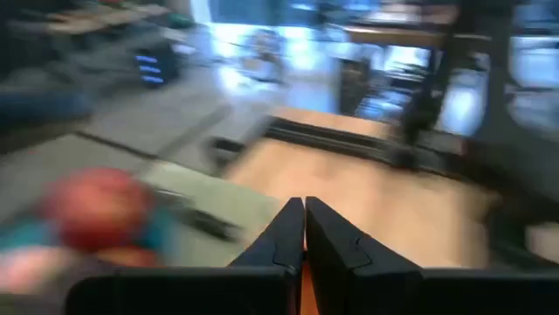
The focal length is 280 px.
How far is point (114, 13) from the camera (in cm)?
325.5
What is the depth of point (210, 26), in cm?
437.1
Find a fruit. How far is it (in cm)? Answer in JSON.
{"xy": [96, 205], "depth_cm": 24.2}
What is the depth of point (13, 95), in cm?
271.0
